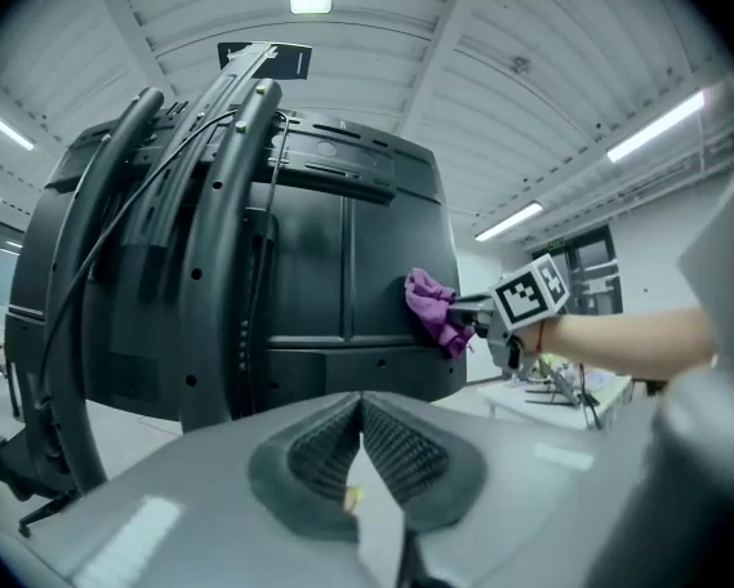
Operator: Which is further into the scene, pixel column 252, row 342 or the cloth @ column 432, row 308? Answer in JSON.
Robot: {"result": "cloth @ column 432, row 308"}
Operator: Tell me the distance from the camera to pixel column 386, row 444. Answer in cm. Answer in JSON.
Robot: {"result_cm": 8.3}
Operator: How far is pixel column 499, row 201 from where the picture was taken (cm)? Answer in JSON.
Robot: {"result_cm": 253.9}
